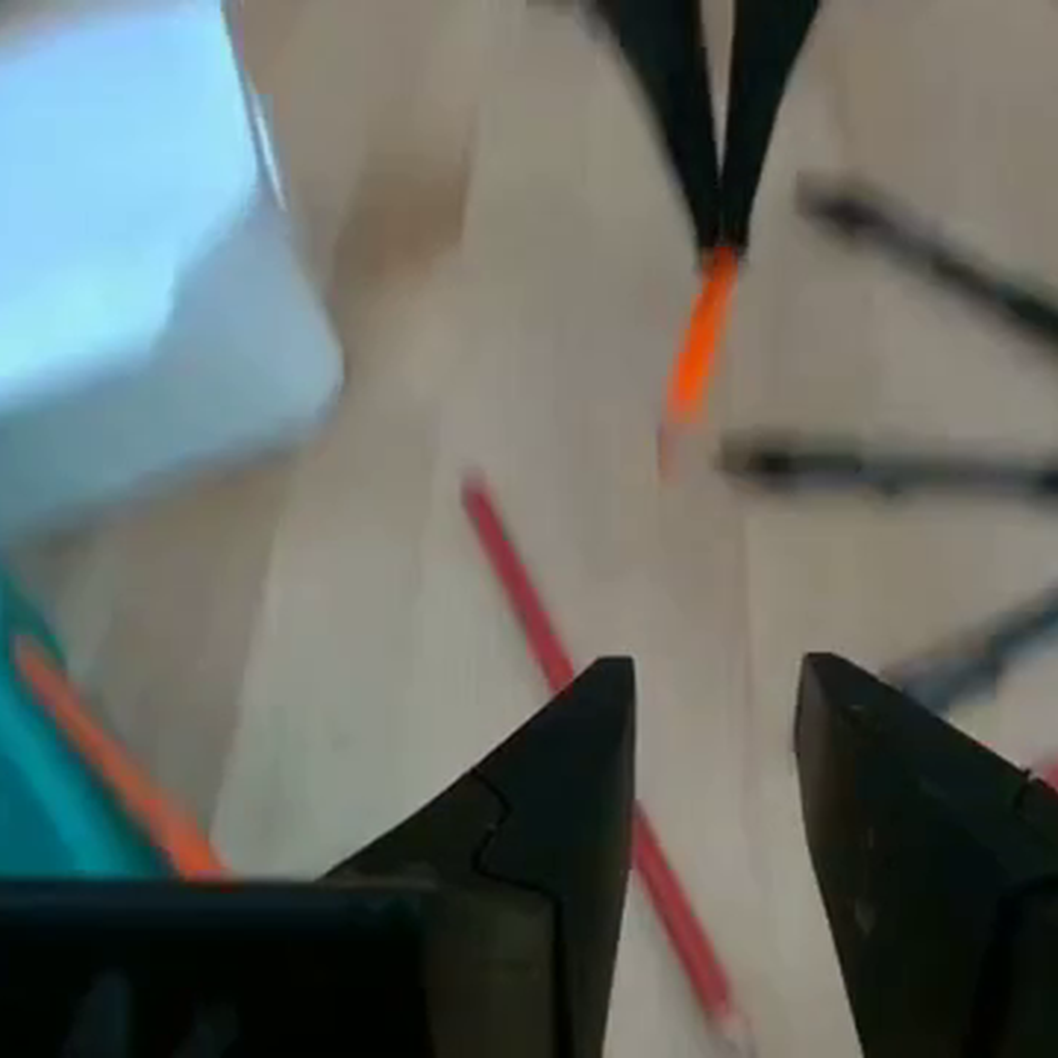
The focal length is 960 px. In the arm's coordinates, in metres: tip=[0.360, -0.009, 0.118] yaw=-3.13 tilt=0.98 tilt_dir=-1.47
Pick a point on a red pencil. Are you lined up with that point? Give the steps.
Red pencil: pixel (683, 924)
Going straight down, the gripper lands at: (753, 953)
Offset right in the image ≈ -0.015 m
Offset up in the image ≈ 0.006 m
Image right, in the arm's axes = (cos(yaw), sin(yaw)) = (cos(-3.13), sin(-3.13)) = (-1.000, -0.012)
Image up, in the arm's axes = (-sin(yaw), cos(yaw)) = (0.012, -1.000)
Move = offset right × image right + offset up × image up = -0.015 × (-1.000, -0.012) + 0.006 × (0.012, -1.000) = (0.015, -0.006) m
Goal = tip + move = (0.360, -0.009) + (0.015, -0.006) = (0.375, -0.015) m
Length of the move = √(0.015² + (-0.006)²) = 0.016 m
Lined up (within 0.02 m)? 0.016 < 0.02, so yes
